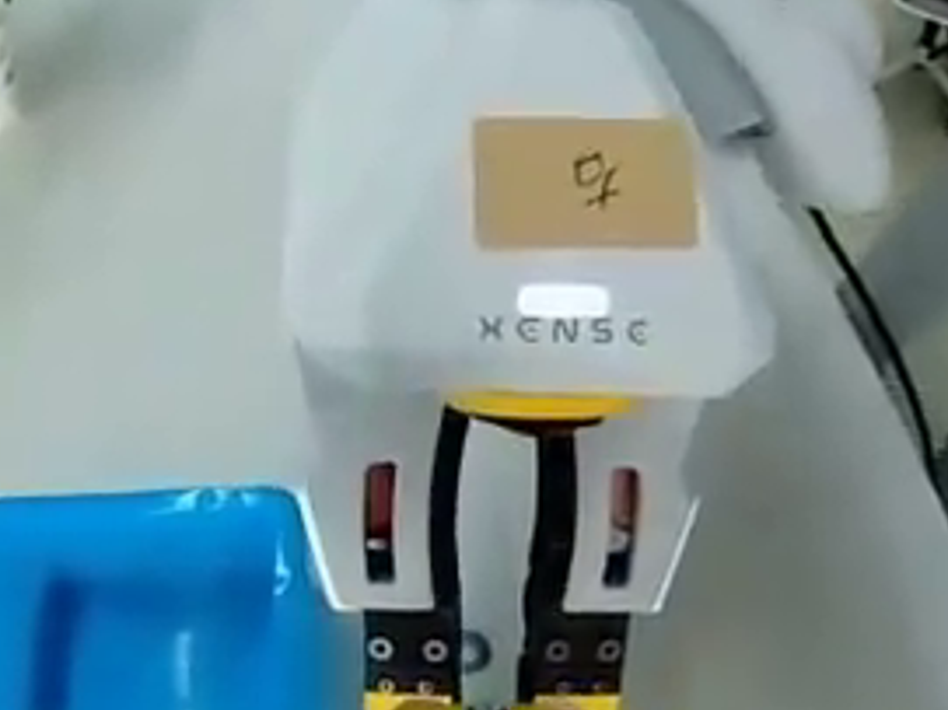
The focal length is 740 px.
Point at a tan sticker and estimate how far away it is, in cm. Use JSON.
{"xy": [557, 180], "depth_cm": 7.8}
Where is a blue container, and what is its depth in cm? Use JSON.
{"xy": [138, 666], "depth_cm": 21.8}
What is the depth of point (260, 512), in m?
0.204
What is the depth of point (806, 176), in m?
0.084
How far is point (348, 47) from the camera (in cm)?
9.3
